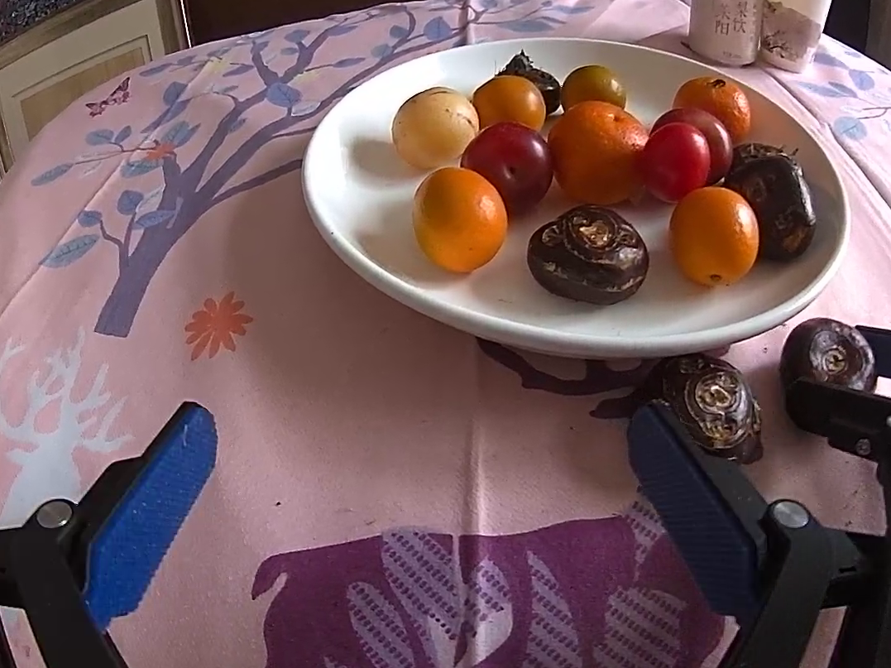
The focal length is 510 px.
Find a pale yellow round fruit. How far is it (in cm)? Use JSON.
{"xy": [435, 123], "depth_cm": 23.0}
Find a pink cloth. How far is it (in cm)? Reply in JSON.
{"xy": [417, 583], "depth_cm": 12.3}
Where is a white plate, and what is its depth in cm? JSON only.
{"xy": [356, 179], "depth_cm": 23.2}
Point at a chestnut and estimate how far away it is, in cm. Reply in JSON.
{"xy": [591, 257], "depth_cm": 16.3}
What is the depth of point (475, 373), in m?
0.171
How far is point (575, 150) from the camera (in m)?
0.198
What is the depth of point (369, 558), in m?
0.129
